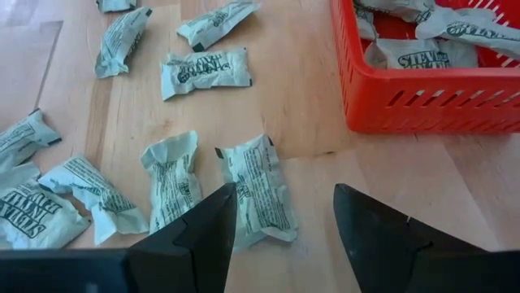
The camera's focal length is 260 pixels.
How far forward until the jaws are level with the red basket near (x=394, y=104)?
Around 0.8 centimetres.

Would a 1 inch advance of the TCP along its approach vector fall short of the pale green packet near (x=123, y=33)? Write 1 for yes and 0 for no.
1

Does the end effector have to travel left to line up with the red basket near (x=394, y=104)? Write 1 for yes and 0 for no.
0

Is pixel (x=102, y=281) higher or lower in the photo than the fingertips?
Lower.

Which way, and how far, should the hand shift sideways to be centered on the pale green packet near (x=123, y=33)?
Left: 9.9 centimetres.

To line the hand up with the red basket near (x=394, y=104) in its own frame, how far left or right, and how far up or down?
Right: 4.3 centimetres, then up: 3.6 centimetres.

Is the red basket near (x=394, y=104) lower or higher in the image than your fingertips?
Higher.

